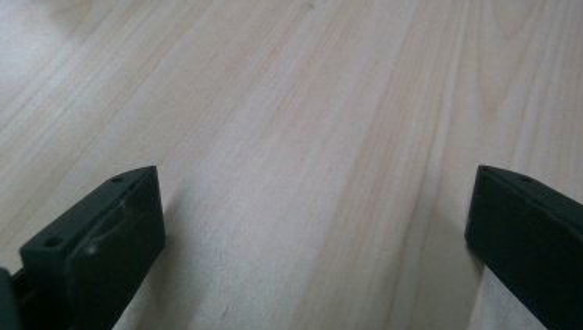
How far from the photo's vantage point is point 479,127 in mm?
121

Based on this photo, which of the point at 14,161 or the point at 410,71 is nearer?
the point at 14,161

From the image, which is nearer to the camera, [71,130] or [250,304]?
[250,304]

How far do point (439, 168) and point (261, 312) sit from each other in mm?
72

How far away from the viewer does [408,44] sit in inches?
5.42

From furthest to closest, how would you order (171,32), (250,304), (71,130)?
(171,32) > (71,130) > (250,304)

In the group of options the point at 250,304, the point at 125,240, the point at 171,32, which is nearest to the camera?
the point at 125,240

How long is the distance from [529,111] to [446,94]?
0.030 metres

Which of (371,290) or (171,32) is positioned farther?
(171,32)

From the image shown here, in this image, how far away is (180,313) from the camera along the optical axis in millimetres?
90

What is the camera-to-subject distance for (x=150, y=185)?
0.257 feet

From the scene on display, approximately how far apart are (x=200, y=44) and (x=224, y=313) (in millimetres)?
100

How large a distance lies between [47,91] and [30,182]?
0.120 feet

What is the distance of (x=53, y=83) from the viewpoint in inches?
4.80

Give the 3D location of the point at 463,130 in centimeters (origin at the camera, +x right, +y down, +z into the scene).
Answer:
(6.0, -1.2, 12.0)

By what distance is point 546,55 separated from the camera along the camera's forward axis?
13.8 cm

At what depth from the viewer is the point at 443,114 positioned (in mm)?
122

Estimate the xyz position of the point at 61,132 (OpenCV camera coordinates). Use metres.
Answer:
(-0.079, -0.011, 0.113)

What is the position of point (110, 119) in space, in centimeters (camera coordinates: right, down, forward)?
(-6.3, -1.6, 11.6)

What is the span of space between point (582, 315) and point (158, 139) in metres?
0.115

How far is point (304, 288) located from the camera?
9.4 centimetres

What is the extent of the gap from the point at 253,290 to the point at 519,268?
0.064 metres

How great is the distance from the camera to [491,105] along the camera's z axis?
125mm
